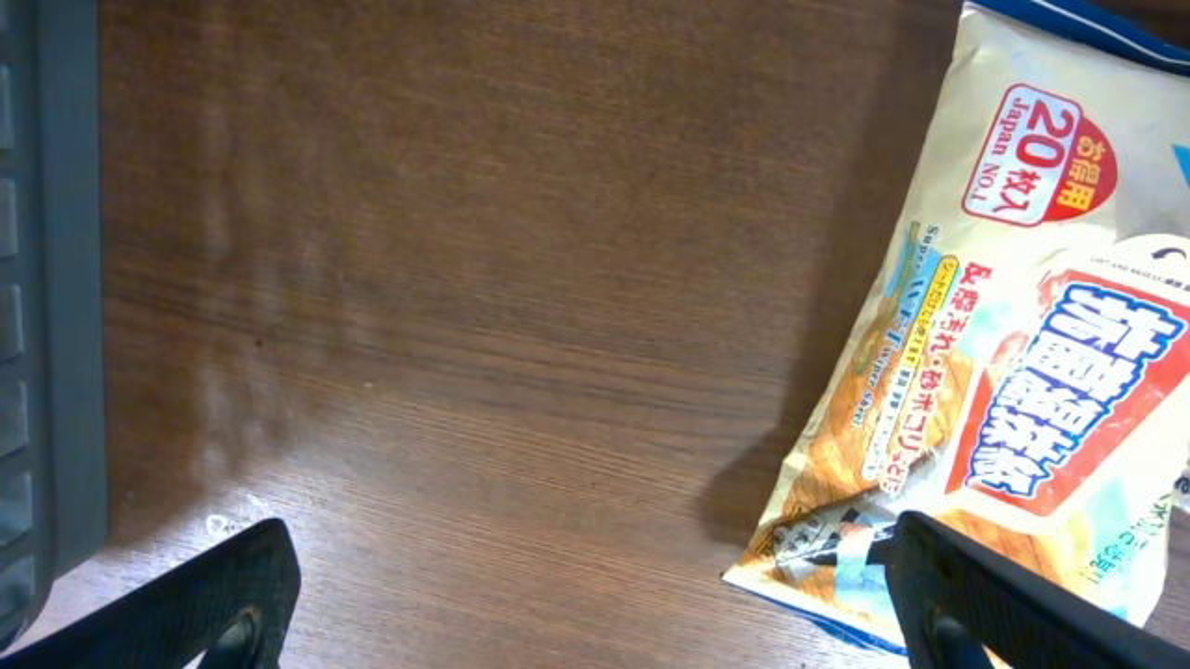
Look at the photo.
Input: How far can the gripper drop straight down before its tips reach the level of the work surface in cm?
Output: ~14.8 cm
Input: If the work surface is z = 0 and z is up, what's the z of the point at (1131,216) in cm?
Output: ~4.6 cm
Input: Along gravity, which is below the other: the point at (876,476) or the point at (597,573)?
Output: The point at (597,573)
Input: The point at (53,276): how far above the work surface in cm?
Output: ~2.4 cm
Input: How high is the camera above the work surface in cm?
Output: ~23.3 cm
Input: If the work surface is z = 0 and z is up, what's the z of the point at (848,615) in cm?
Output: ~2.9 cm
